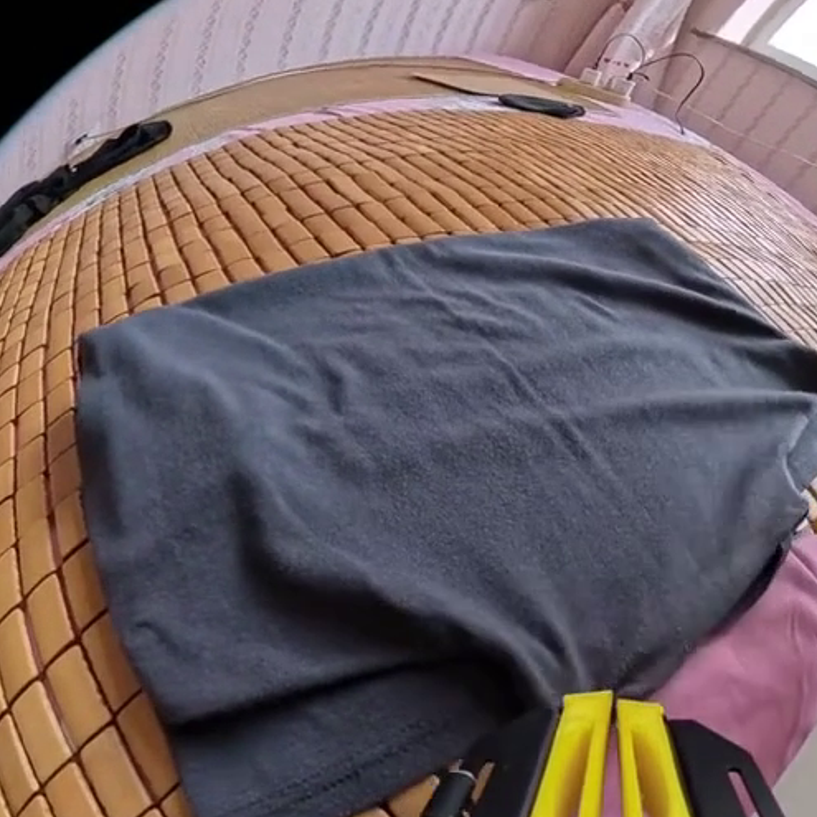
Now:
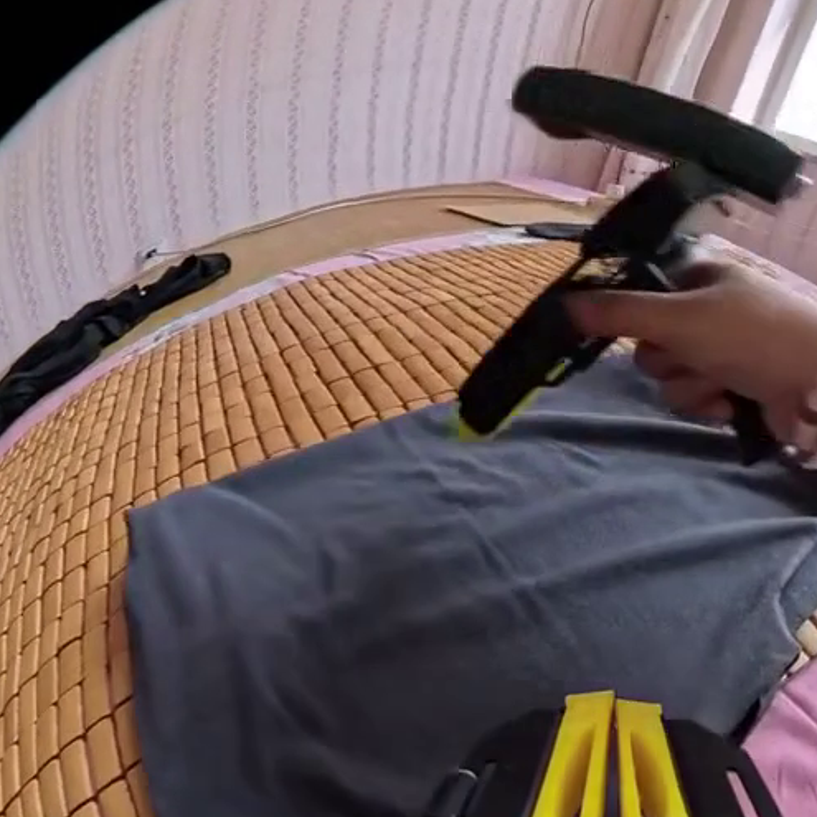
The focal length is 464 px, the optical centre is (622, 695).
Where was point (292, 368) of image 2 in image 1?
[258, 206]
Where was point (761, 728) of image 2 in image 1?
[778, 578]
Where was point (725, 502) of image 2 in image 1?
[731, 370]
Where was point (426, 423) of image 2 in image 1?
[424, 255]
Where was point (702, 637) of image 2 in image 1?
[723, 486]
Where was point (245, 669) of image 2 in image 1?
[239, 486]
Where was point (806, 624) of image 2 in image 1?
[805, 491]
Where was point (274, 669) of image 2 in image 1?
[278, 484]
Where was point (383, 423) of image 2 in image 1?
[373, 253]
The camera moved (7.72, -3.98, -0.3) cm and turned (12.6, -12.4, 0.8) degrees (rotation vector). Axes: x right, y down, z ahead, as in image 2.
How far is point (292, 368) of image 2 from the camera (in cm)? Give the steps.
In image 1: (258, 206)
Lens distortion: too large to triangulate
Depth by eye ≈ 35.3 cm
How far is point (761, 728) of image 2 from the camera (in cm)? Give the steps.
In image 1: (778, 578)
Lens distortion: small
Without the rotation = (778, 578) rotated by (-12.6, 12.4, -0.8) degrees = (892, 673)
Parallax in x = 892 - 761 = 131 px
Pixels from centre = 892 - 622 = 270 px
Depth = (focal length · move right - pixels from centre · move ahead) / parallax = (464 · 7.72 - 270 · (-0.3)) / 131 = (3582.08 - (-81)) / 131 = 3663.08 / 131 = 28.0 cm
